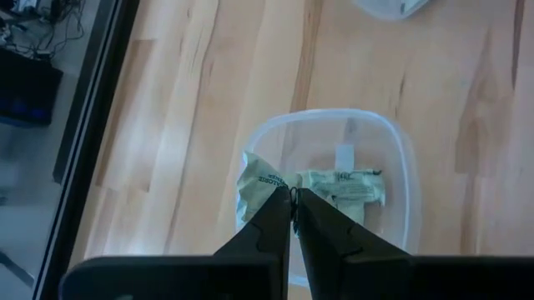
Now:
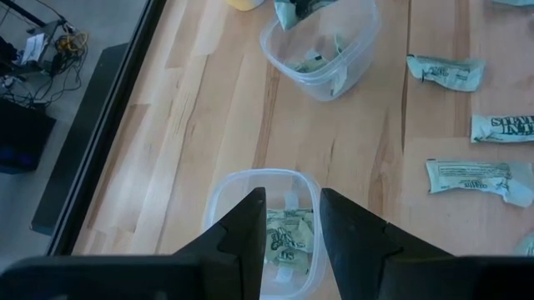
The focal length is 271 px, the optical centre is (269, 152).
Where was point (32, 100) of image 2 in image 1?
[36, 51]
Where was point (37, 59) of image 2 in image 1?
[34, 5]
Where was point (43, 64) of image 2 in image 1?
[42, 11]
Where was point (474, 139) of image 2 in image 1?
out of view
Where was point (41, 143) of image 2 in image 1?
[50, 97]
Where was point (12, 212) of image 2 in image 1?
[33, 164]
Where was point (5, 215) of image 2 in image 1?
[27, 167]
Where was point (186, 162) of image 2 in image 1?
[205, 108]
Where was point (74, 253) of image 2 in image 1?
[86, 211]
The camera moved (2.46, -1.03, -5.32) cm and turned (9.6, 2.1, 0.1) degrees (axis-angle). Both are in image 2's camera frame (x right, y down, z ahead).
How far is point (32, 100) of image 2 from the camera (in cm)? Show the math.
Match in image 1: (36, 51)
Lens distortion: small
With the camera's turn undone = (36, 51) rotated by (-9.6, -2.1, -0.1) degrees = (30, 98)
Parallax in x = 30 − 32 = -2 px, too small to triangulate
Estimated depth ≈ 245.7 cm
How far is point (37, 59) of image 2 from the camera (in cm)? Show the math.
Match in image 1: (34, 5)
Lens distortion: small
With the camera's turn undone = (34, 5) rotated by (-9.6, -2.1, -0.1) degrees = (34, 56)
Parallax in x = 34 − 37 = -3 px, too small to triangulate
Estimated depth ≈ 249.2 cm
